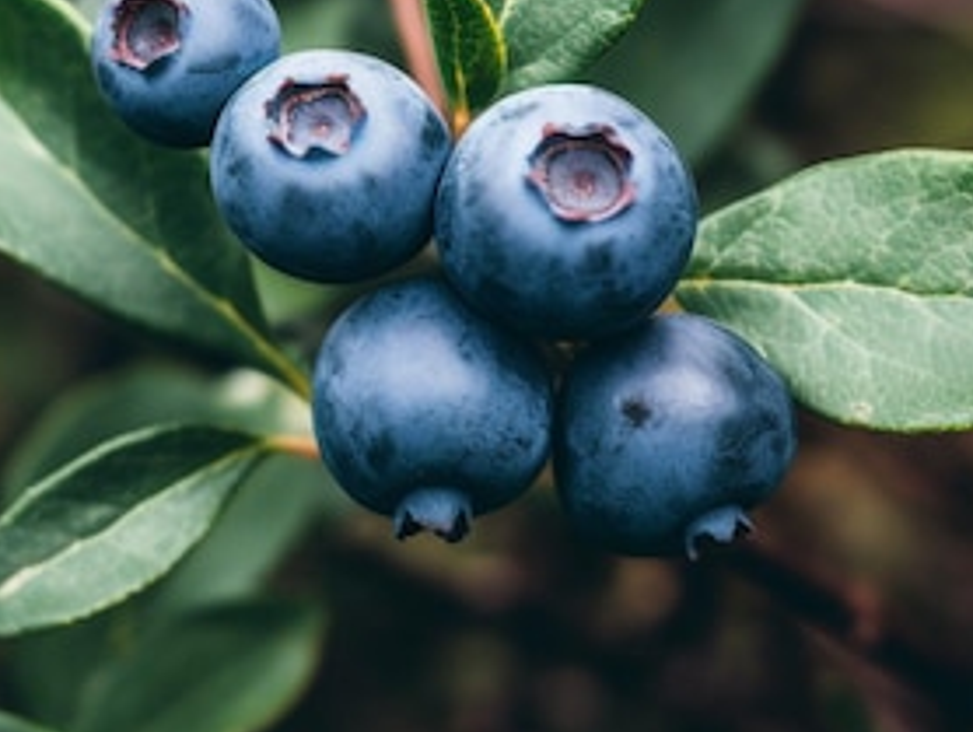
Along the camera's viewing axis, the green leaf at pixel (946, 292) is 11.0 centimetres out.
The vector from the cluster of blueberries at pixel (498, 285) to the green leaf at pixel (946, 292) has a length of 2.3 centimetres.
From where the picture was taken, the cluster of blueberries at pixel (498, 285) is about 10.4 centimetres away.
The distance between the lens and the spot at pixel (936, 380) is 10.8 centimetres.
The camera's distance to the blueberry at pixel (428, 408) comes out to 10.5 centimetres.
The distance from the camera to the spot at pixel (778, 271) is 11.4 centimetres.
The depth of the spot at pixel (663, 464) is 10.6 centimetres.
